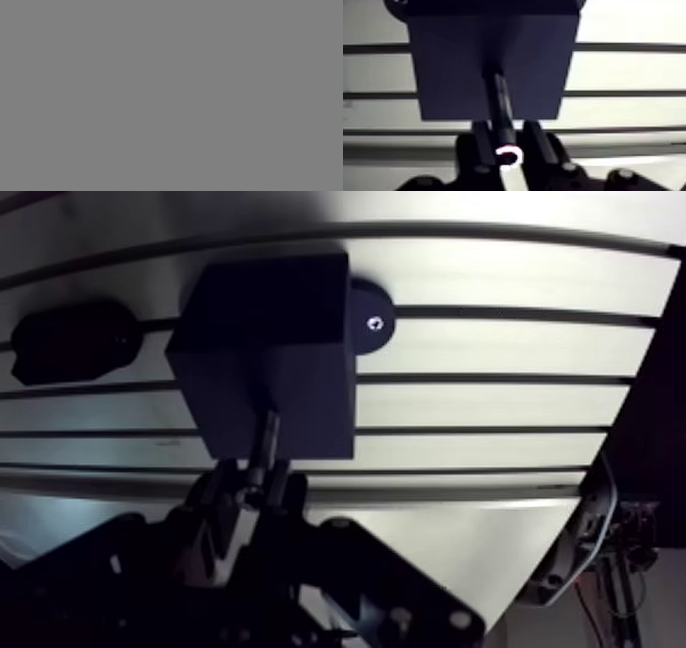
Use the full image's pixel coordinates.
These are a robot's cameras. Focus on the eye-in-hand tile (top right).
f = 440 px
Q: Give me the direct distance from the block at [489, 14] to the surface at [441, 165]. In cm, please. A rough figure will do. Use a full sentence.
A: A straight line from the block at [489, 14] to the surface at [441, 165] would be 23 cm long.
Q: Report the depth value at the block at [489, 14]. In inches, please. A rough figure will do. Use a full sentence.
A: The z-distance from the camera to the block at [489, 14] is 7 in.
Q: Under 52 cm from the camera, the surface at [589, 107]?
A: yes
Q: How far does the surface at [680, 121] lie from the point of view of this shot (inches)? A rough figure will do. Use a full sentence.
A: From the lens, the surface at [680, 121] is about 15 in away.
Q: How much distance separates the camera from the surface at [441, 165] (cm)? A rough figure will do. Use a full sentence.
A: In this image, the depth of the surface at [441, 165] is roughly 38 cm.
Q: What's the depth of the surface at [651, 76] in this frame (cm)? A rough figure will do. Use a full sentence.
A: The z-distance from the camera to the surface at [651, 76] is 33 cm.
